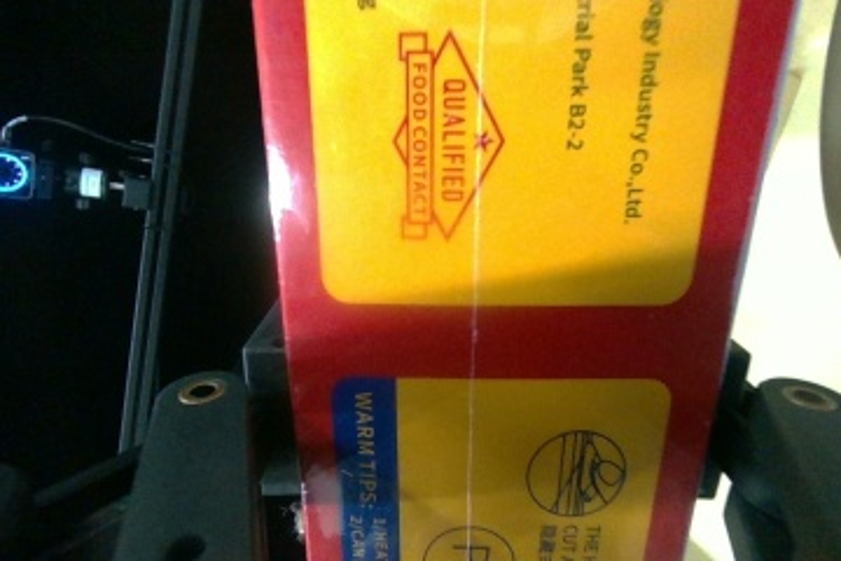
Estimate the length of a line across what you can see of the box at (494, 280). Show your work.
Physical size ≈ 5.7 cm
Opposite edges: (281, 280), (737, 280)
Size in pixels = 737 - 281 = 456 px
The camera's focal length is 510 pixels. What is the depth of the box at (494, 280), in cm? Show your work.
Depth = focal length · physical size / size in pixels = 510 · 5.7 / 456 = 6.4 cm
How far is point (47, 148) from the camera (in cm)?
73.7
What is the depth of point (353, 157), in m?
0.060
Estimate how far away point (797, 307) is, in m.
0.262
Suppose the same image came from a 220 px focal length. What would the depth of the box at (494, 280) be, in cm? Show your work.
Depth = focal length · physical size / size in pixels = 220 · 5.7 / 456 = 2.8 cm
